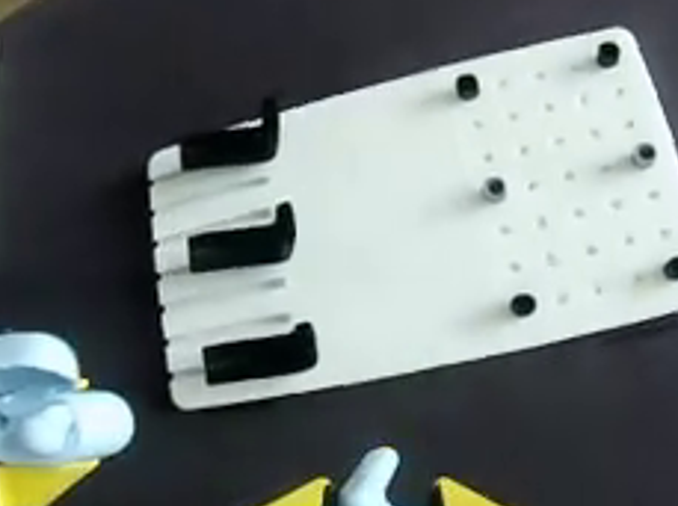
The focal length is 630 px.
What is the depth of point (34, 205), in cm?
39.0
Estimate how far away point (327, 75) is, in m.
0.36
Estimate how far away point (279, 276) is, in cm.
33.2
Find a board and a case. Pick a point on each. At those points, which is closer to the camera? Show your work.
Board: at (424, 211), depth ~ 32.3 cm
Case: at (39, 427), depth ~ 15.9 cm
Depths: 15.9 < 32.3
Answer: case
